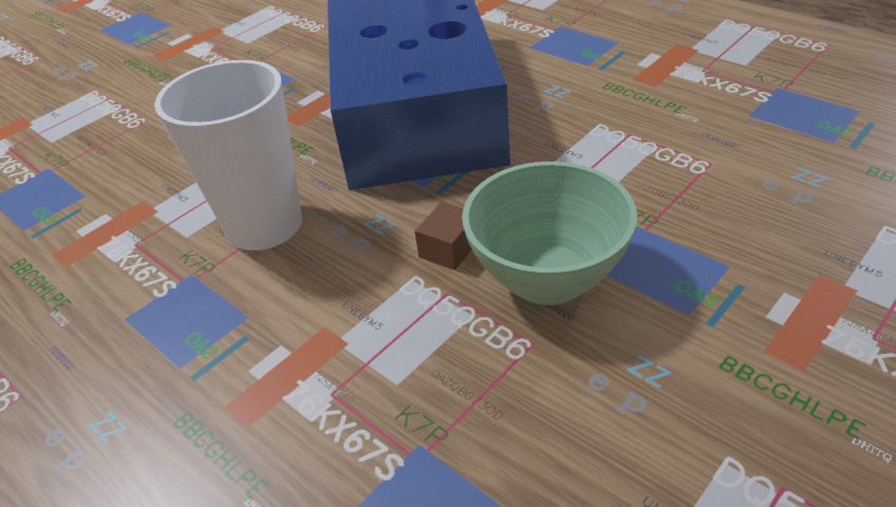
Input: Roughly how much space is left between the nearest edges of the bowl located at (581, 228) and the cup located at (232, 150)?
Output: approx. 11 cm
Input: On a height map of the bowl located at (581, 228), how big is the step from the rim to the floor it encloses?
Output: approx. 4 cm
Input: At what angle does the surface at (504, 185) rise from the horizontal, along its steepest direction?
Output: approx. 77 deg
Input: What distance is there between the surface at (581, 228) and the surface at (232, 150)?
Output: approx. 19 cm
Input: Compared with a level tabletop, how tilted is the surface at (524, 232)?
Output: approx. 57 deg
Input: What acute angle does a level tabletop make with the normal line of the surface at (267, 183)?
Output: approx. 6 deg
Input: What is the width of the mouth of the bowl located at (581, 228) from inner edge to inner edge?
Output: approx. 8 cm
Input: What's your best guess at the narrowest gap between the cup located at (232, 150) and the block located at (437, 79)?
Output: approx. 3 cm
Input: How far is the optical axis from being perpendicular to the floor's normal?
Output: approx. 42 deg
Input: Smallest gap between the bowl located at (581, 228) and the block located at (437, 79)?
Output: approx. 6 cm
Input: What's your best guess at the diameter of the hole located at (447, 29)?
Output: approx. 3 cm
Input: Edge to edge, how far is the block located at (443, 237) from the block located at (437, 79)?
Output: approx. 5 cm
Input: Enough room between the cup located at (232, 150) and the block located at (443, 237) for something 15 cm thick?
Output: no
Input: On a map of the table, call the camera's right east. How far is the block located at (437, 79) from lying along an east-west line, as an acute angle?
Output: approx. 82 deg
